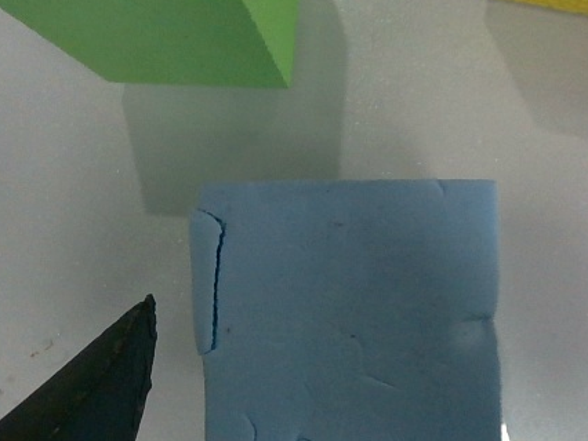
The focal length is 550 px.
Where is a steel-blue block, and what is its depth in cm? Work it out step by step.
Pixel: (351, 336)
Edge pixels: (198, 348), (497, 343)
Size in the image = sqrt((497 - 198)^2 + (348 - 343)^2) = 299 px
Actual size ≈ 5.6 cm
Depth = focal length * actual size / size in the image = 550 * 5.6 / 299 = 10.3 cm
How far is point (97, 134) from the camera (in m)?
0.190
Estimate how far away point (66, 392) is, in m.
0.075
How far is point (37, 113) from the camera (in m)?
0.193
